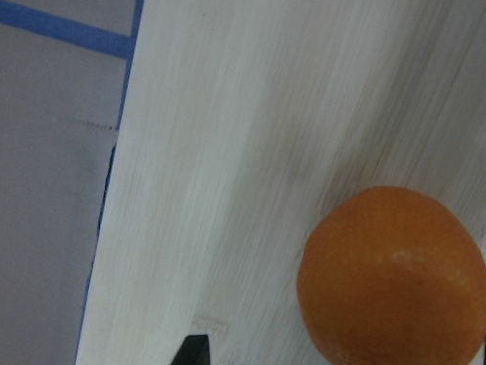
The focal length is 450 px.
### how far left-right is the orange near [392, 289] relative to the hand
right by 0.6 inches

